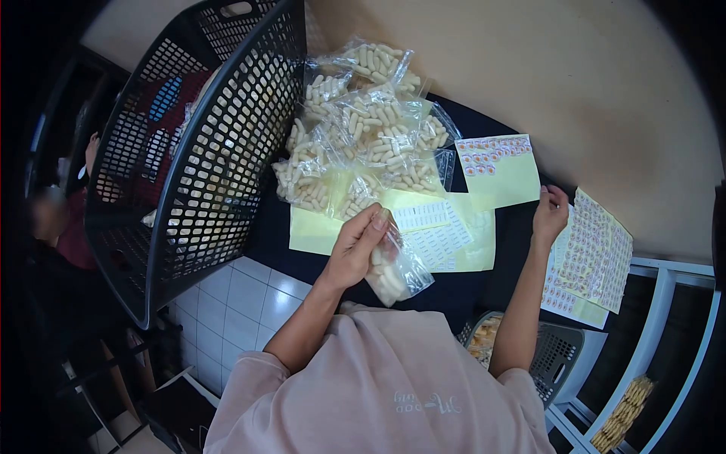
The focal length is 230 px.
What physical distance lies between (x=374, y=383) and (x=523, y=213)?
543 mm

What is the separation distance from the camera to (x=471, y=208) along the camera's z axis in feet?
1.518

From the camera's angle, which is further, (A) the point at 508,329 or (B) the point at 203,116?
(A) the point at 508,329

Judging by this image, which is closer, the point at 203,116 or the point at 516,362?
the point at 203,116

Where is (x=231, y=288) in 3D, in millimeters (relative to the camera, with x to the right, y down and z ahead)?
(-1049, 358, 1434)

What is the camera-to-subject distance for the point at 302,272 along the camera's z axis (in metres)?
0.484

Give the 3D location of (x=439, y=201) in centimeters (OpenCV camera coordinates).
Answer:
(13.1, -7.7, 46.4)

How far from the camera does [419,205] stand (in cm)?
46.6

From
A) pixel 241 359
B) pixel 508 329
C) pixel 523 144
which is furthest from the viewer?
pixel 523 144

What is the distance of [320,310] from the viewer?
0.305 meters

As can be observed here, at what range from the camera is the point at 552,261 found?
1.735 ft

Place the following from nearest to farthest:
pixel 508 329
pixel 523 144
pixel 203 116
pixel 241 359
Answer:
pixel 203 116 < pixel 241 359 < pixel 508 329 < pixel 523 144

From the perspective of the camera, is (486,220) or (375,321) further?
(486,220)

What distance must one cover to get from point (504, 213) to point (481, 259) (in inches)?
4.91

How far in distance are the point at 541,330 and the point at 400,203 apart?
0.921 m

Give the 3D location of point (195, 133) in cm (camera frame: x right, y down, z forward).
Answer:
(-19.3, -11.3, 17.5)

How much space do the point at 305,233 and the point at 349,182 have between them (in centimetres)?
14.1

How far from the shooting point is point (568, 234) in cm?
52.4

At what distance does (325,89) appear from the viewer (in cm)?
36.3

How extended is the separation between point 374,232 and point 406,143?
0.226 meters

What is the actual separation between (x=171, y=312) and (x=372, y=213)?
2.430m

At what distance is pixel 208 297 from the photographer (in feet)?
4.816

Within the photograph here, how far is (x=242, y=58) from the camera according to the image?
180mm
